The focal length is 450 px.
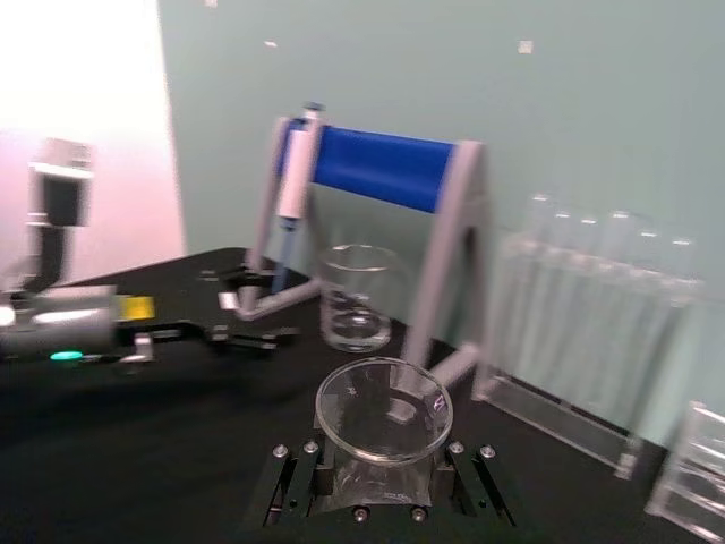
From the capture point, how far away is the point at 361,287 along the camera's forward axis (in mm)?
535

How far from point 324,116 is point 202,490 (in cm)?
50.2

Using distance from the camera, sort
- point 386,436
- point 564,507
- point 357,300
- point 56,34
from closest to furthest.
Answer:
1. point 386,436
2. point 564,507
3. point 357,300
4. point 56,34

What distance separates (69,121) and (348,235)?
61.7 centimetres

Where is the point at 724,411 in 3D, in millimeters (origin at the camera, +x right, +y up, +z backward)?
(327, -125, -397)

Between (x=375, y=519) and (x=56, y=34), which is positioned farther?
(x=56, y=34)

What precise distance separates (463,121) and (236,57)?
0.463m

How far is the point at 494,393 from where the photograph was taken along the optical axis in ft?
1.621

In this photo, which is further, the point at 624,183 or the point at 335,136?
the point at 335,136

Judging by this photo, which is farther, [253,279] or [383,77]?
[383,77]

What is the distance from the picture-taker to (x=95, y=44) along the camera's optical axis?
84.1 centimetres

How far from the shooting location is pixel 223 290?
0.415 metres

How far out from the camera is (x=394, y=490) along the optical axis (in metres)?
0.146

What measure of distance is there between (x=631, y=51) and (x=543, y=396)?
0.353m

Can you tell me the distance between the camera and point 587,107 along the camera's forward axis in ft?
1.340

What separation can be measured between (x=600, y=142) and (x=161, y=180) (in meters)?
0.915

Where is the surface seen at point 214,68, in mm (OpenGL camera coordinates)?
(-266, 374, -813)

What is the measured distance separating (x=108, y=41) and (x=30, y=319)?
29.36 inches

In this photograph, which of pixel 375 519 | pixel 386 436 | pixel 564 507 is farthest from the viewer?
pixel 564 507

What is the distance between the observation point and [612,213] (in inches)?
16.45

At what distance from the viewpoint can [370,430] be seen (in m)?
0.177

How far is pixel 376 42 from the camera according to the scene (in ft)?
1.818

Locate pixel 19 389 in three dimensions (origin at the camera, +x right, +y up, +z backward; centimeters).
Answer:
(-36.4, -12.5, -47.3)
